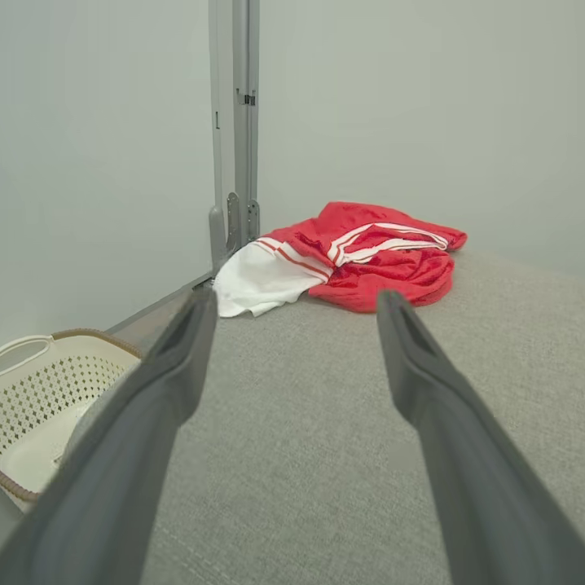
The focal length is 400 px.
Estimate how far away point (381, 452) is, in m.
0.253
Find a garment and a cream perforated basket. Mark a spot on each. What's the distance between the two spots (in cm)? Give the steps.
Garment: at (359, 251), depth: about 44.3 cm
Cream perforated basket: at (15, 408), depth: about 62.8 cm
Difference in the image plane: about 57.0 cm
Depth difference = 62.8 - 44.3 = 18.5 cm
Total distance = sqrt(difference in the image plane^2 + depth difference^2) = sqrt(57.0^2 + 18.5^2) = 59.9 cm
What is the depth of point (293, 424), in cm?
27.3
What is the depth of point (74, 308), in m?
0.712
